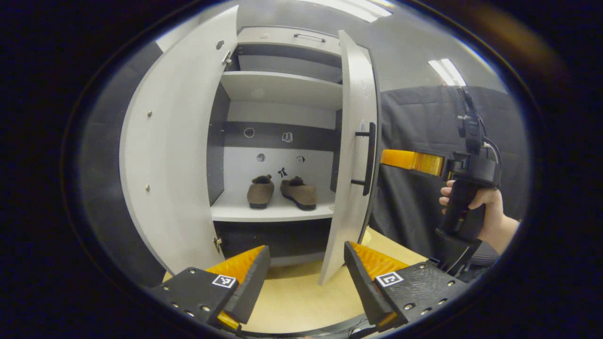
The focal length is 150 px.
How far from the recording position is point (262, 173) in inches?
24.77

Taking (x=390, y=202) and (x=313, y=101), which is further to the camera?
(x=390, y=202)

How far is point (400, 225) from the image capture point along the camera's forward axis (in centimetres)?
89.5

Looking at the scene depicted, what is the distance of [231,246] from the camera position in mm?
497

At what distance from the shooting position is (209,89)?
263 mm

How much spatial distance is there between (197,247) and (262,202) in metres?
0.26

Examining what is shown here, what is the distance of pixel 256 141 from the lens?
1.970ft

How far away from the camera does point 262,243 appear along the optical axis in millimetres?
569

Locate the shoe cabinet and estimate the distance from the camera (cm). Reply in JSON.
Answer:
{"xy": [282, 89], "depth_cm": 44.7}

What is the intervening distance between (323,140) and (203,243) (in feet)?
2.19

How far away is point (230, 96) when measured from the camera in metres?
0.47

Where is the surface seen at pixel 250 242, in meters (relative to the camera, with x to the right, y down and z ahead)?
(-0.220, 0.348, 0.553)

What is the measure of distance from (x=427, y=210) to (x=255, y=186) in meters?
1.10

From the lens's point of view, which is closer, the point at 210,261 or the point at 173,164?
the point at 173,164

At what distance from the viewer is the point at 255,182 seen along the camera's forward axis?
540 millimetres

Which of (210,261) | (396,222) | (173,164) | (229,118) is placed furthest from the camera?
(396,222)

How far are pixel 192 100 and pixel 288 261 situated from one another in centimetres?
64.8

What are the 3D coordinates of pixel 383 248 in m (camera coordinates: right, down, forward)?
(0.381, 0.413, 0.544)
